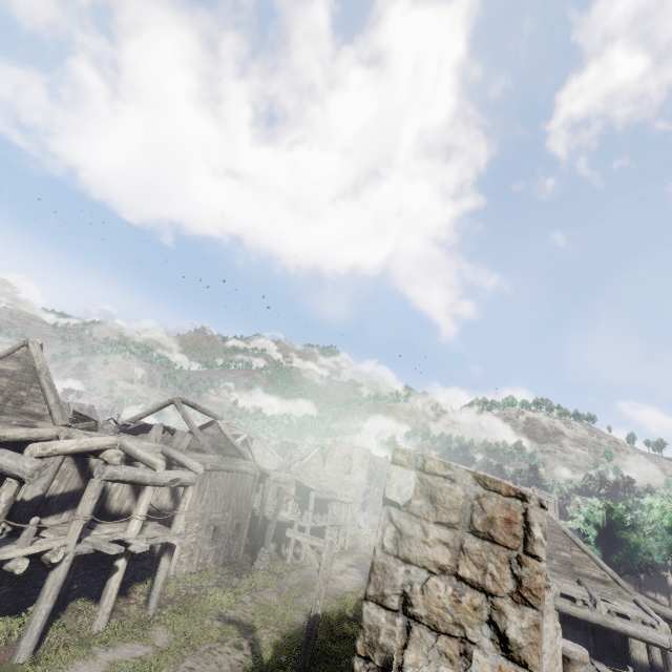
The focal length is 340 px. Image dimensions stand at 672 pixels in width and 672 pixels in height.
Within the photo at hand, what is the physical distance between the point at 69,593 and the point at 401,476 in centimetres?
1579

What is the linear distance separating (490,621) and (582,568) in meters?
20.7

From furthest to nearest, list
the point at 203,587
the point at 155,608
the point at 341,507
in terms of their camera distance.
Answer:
the point at 341,507
the point at 203,587
the point at 155,608

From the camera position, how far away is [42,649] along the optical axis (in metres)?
9.55

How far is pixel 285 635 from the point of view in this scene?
44.9 feet

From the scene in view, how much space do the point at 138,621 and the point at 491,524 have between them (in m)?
15.2

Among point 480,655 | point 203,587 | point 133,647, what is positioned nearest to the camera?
point 480,655

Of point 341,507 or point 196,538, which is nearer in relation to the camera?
point 196,538

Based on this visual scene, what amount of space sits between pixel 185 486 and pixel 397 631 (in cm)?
1435

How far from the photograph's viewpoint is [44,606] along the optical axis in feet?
30.4

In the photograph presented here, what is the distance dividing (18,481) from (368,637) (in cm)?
1076

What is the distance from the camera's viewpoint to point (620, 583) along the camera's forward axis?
645 inches

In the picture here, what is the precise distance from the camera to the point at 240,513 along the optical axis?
873 inches

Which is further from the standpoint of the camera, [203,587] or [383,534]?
[203,587]

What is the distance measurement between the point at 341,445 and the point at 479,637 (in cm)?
4976

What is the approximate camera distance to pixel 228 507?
2100 centimetres

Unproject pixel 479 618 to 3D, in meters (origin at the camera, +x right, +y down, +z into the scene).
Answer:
(1.08, 2.13, 2.53)

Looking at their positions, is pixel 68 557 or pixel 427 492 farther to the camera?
pixel 68 557

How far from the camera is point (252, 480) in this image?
77.0 feet

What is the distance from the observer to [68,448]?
1006cm

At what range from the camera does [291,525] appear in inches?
1155

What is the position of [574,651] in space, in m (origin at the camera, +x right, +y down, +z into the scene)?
(4.11, 5.43, 5.78)

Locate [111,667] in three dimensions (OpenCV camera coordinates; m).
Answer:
(-6.23, 9.20, 9.34)
